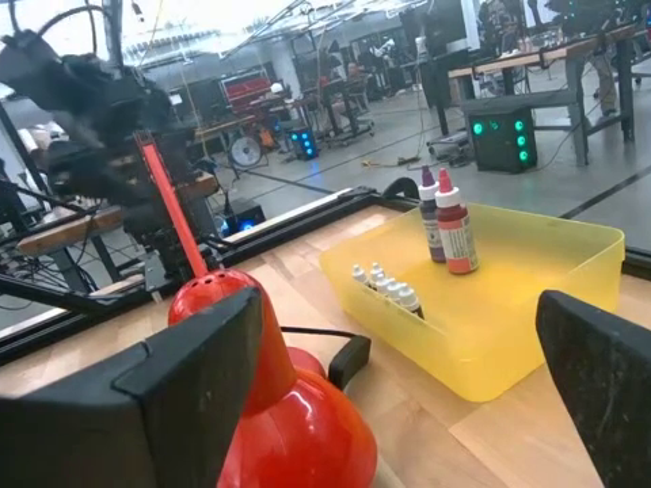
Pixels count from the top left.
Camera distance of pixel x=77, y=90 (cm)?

52.1

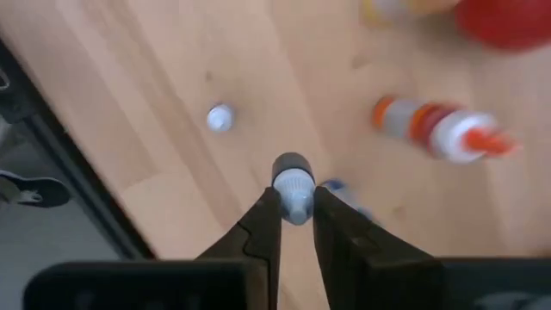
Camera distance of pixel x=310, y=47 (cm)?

22.4

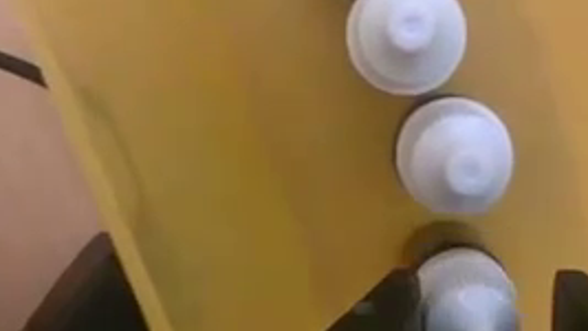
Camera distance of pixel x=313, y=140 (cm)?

13.8

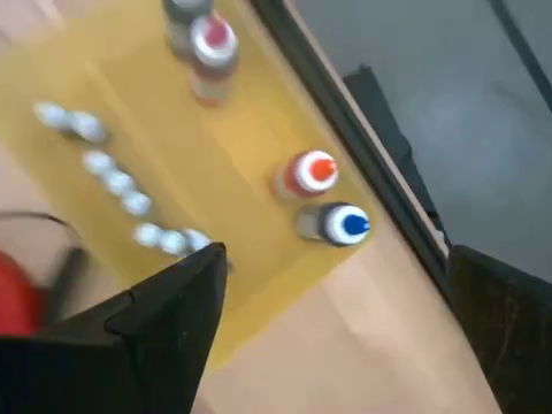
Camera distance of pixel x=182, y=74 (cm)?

33.3

